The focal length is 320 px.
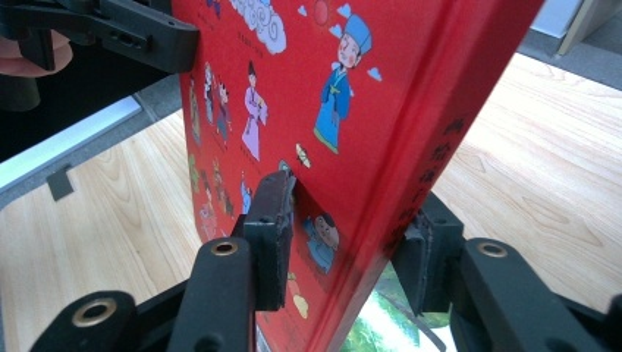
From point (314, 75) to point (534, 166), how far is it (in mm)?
300

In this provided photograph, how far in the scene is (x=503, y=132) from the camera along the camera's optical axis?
0.321 metres

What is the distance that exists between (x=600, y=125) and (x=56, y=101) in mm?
1509

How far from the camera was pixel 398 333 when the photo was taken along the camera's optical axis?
0.735 feet

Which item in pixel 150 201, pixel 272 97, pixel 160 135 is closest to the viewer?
pixel 272 97

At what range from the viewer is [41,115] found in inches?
45.97

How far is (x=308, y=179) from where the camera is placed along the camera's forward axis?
88 mm

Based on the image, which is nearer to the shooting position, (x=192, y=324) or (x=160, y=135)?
(x=192, y=324)

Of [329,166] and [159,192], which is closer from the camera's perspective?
[329,166]

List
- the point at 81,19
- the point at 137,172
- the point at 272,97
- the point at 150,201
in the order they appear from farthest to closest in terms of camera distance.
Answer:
the point at 137,172, the point at 150,201, the point at 81,19, the point at 272,97

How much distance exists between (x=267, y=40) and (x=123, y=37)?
78mm

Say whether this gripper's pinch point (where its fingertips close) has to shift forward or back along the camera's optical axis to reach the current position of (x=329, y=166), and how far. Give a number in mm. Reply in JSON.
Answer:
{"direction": "back", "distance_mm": 35}

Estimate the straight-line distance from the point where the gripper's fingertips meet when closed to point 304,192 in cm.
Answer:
2.3

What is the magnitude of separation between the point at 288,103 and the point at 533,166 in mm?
295

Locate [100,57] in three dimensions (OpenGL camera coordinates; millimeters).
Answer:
(-780, 439, -1176)

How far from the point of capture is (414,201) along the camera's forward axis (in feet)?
0.226

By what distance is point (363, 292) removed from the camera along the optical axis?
0.091 m

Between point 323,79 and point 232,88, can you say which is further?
point 232,88

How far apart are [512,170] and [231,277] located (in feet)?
1.018

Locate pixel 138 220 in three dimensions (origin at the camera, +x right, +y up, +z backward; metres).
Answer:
(-0.170, -0.045, -0.315)

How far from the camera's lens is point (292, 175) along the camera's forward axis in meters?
0.094

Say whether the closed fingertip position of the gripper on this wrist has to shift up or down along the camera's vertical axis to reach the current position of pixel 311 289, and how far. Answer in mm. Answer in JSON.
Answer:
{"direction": "down", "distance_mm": 30}

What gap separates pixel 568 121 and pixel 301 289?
0.348 metres

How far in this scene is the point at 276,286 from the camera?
0.071 m

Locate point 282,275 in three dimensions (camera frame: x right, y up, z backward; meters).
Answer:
(-0.006, -0.023, -0.074)

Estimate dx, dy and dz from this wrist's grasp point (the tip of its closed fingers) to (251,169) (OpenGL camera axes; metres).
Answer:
(-0.034, 0.009, -0.024)

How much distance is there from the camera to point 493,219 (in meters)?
0.267
